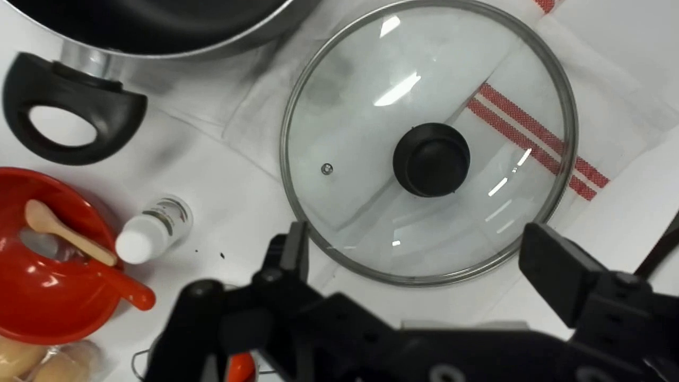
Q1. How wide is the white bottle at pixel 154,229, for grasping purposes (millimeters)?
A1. 37 millimeters.

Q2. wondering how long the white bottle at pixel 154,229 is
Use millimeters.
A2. 70 millimeters.

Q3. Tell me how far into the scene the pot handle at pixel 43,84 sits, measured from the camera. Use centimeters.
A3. 23.3 centimeters.

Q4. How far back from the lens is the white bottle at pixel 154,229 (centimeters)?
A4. 31.9 centimeters.

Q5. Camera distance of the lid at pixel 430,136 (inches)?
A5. 11.2 inches.

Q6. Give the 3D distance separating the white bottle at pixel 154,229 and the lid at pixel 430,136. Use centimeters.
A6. 23.2 centimeters.

